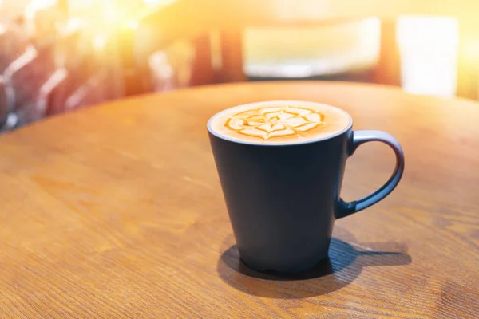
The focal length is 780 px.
What's the length of the vector from the mug handle near (388, 184) to point (247, 128)?
(A) 15.0 centimeters
(B) 30.6 centimeters
(C) 21.4 centimeters
(D) 10.5 centimeters

(D) 10.5 centimeters

Find the depth of the dark blue mug.
(A) 48.6 centimeters
(B) 79.6 centimeters

(A) 48.6 centimeters

Can you tell how far the mug handle is from the camera?
(A) 52.5 centimeters
(B) 81.4 centimeters

(A) 52.5 centimeters

Between point (184, 178) and the latte art near (279, 121), which is at greater depth?
(A) point (184, 178)
(B) the latte art near (279, 121)

(A) point (184, 178)

Give the depth of point (128, 222) relative to the camera.
(A) 119.7 centimeters
(B) 59.7 centimeters

(B) 59.7 centimeters

does point (247, 128) exceed 100 centimeters in distance from the camera
(A) No
(B) Yes

(A) No

